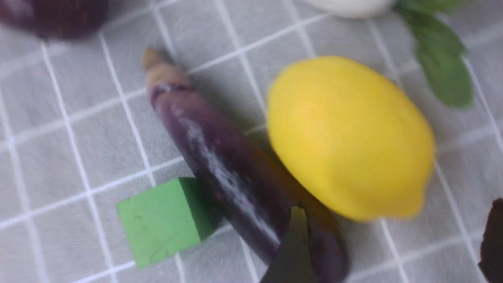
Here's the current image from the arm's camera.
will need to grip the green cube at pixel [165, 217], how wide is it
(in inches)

Looks like 1.7 inches.

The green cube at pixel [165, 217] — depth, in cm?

Estimated at 17.9 centimeters.

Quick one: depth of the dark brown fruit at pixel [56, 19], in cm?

Approximately 18.9 centimeters.

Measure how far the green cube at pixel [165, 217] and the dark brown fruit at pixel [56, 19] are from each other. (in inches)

The distance is about 4.7 inches.

